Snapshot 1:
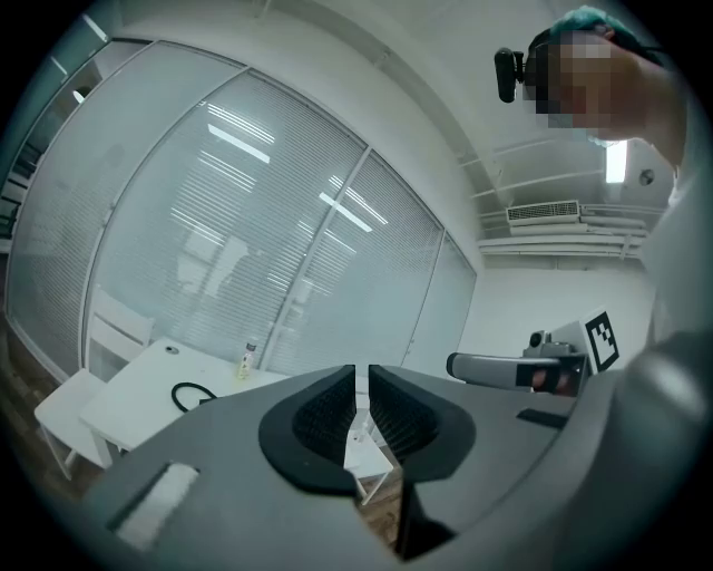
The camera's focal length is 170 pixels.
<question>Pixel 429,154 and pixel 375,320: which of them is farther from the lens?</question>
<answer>Pixel 429,154.</answer>
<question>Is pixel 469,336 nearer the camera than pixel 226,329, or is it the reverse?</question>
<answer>Pixel 226,329.</answer>
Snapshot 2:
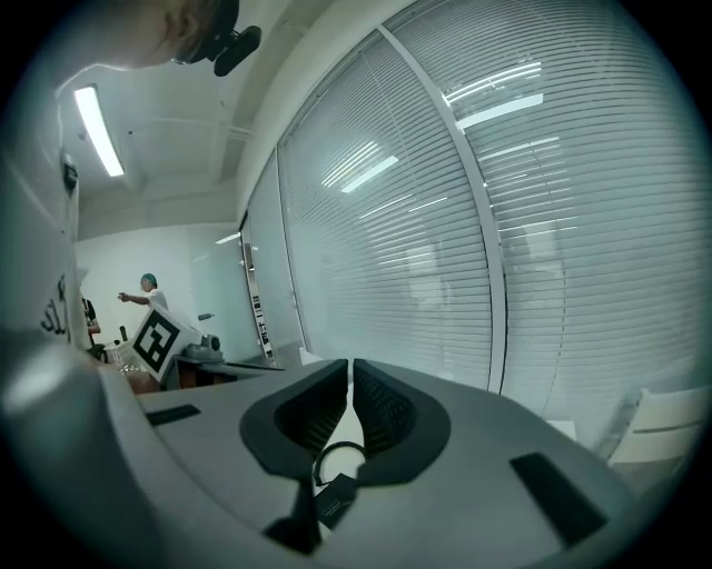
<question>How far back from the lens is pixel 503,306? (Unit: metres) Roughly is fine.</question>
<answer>0.3 m.</answer>
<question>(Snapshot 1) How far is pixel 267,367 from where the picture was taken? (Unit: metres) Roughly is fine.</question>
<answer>0.8 m.</answer>
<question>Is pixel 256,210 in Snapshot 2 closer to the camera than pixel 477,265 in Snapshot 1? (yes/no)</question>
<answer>Yes.</answer>
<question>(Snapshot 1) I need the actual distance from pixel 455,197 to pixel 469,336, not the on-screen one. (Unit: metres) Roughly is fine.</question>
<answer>1.9 m.</answer>
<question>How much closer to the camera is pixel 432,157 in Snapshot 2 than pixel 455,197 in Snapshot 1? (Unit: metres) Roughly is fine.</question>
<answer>1.4 m.</answer>
